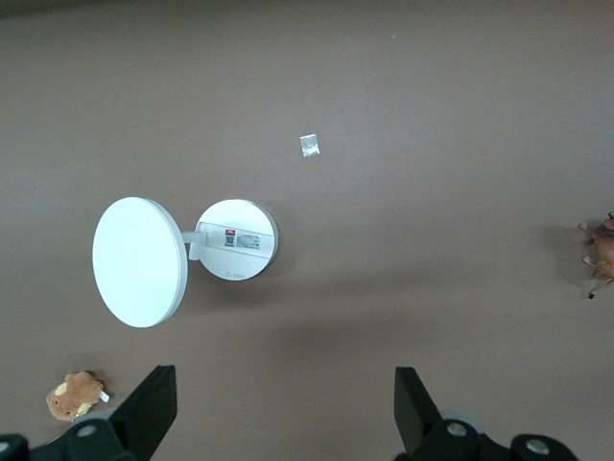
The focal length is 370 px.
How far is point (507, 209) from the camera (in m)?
0.536
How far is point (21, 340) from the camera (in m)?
0.610
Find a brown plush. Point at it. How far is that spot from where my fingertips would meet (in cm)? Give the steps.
Where the fingertips would meet: pixel (286, 375), depth: about 16.4 cm
Brown plush: pixel (73, 398), depth: about 57.7 cm
Forward = object depth - fingertip depth = 57.7 - 16.4 = 41.3 cm
Right of the fingertips: about -36.1 cm
Down from the fingertips: about 19.4 cm
Total distance = sqrt(forward^2 + right^2 + down^2) = sqrt(41.3^2 + (-36.1)^2 + 19.4^2) = 58.2 cm
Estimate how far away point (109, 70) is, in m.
0.557
